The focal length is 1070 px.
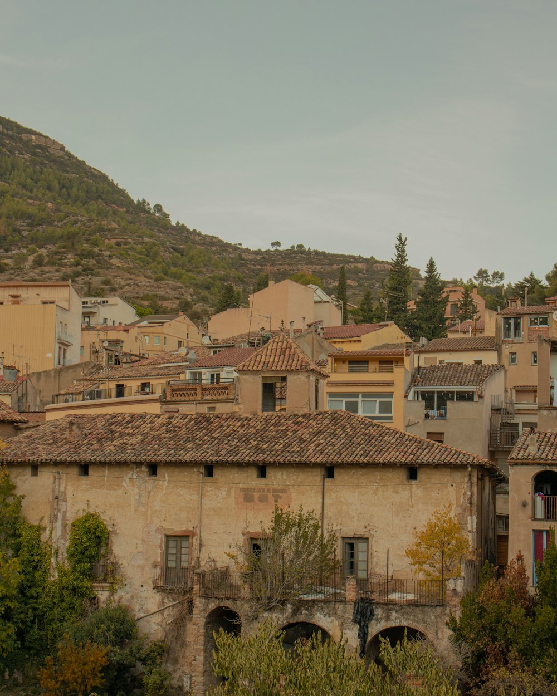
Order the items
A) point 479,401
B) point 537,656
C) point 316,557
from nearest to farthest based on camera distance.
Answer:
point 537,656 → point 316,557 → point 479,401

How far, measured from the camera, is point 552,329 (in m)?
67.8

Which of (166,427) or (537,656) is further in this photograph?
(166,427)

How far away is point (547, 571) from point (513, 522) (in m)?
4.06

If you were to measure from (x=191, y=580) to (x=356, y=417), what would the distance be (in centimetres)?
897

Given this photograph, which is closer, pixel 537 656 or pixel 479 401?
pixel 537 656

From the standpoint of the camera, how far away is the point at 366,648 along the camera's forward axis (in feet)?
116

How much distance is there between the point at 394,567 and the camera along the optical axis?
1486 inches

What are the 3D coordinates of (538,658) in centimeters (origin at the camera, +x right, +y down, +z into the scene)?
(764, 915, 3134)

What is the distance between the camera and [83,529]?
135 ft

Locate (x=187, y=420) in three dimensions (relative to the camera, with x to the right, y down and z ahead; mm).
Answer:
(-3734, 2999, 43969)

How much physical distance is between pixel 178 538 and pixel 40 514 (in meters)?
5.86

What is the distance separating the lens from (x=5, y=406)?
4909 centimetres

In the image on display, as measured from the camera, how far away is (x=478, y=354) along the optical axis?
225 ft

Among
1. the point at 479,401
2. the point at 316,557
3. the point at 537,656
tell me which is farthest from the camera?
the point at 479,401

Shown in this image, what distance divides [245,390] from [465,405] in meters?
12.7

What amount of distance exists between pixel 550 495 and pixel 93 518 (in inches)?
677

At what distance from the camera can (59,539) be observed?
1635 inches

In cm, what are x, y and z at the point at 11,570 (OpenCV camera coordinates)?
(-1005, 839, 4009)

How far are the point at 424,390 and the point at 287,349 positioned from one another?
11.2m

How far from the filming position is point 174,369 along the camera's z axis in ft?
210

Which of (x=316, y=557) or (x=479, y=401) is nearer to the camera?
(x=316, y=557)

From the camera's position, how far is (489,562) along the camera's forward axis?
3956cm
